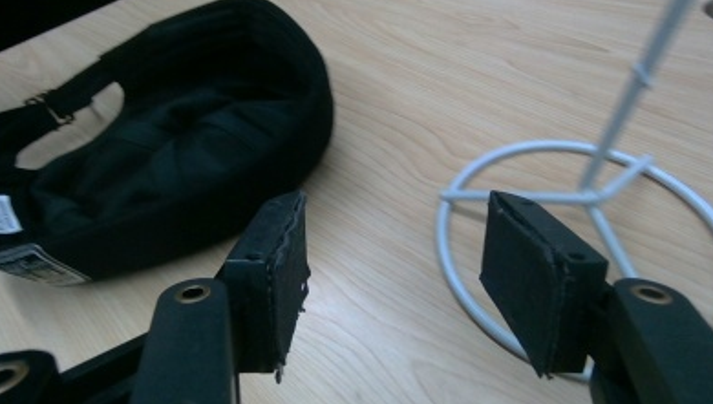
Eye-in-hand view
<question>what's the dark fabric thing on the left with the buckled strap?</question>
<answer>It's a black cap lying with its open side showing.</answer>
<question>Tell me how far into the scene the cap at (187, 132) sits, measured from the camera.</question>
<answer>About 24.0 cm.</answer>
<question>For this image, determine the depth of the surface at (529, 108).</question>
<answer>About 25.9 cm.</answer>
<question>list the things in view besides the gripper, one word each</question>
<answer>cap, stand, table</answer>
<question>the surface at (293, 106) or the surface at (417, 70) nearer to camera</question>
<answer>The surface at (293, 106).</answer>
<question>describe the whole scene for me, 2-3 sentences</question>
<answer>A black cap lies on a light wood-grain surface at the left, with its inside and back strap showing. At the right is a pale wire stand with a round base and an upright rod. Two black gripper fingers reach in from the bottom of the view, spread apart with nothing between them but the surface.</answer>
